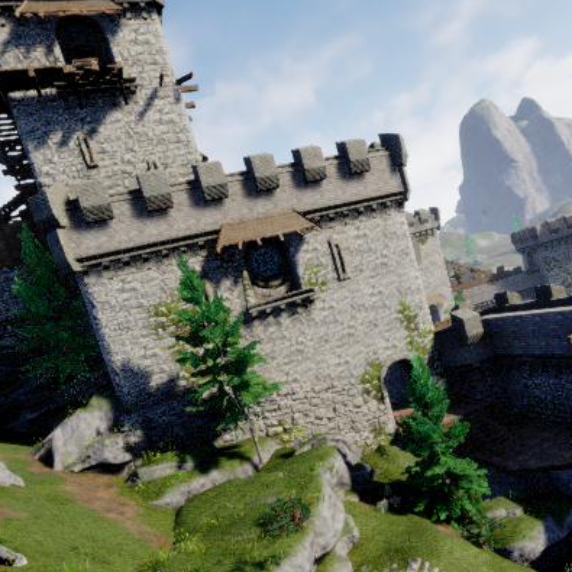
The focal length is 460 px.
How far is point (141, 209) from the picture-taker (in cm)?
2545

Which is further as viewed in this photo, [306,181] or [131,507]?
[306,181]

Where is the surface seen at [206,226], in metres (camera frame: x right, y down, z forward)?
(-4.23, -3.01, 26.32)

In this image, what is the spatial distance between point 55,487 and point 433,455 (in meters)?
16.7

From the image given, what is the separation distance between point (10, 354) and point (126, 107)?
1905 centimetres

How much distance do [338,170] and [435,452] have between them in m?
17.4

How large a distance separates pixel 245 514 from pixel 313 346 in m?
12.0

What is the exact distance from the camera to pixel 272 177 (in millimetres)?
27333

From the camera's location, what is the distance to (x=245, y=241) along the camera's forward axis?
86.4 feet

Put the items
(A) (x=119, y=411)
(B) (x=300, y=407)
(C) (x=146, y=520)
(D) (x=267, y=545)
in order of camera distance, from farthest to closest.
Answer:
1. (B) (x=300, y=407)
2. (A) (x=119, y=411)
3. (C) (x=146, y=520)
4. (D) (x=267, y=545)

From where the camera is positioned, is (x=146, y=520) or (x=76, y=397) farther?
(x=76, y=397)

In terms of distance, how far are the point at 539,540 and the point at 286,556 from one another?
36.9 feet

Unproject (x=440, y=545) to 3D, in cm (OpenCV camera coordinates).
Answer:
(610, 1020, 1654)

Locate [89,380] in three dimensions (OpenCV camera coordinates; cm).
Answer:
(-1427, 706, 3427)

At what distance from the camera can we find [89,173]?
30649mm

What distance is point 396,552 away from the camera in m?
16.4

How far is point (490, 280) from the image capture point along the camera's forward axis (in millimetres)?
72559

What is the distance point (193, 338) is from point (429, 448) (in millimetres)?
12333

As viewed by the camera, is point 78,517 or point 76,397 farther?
point 76,397

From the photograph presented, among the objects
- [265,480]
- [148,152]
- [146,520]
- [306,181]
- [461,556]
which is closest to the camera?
[461,556]

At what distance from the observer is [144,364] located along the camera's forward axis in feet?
81.0

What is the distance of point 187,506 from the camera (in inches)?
754

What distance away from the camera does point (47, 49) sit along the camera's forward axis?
31.0m
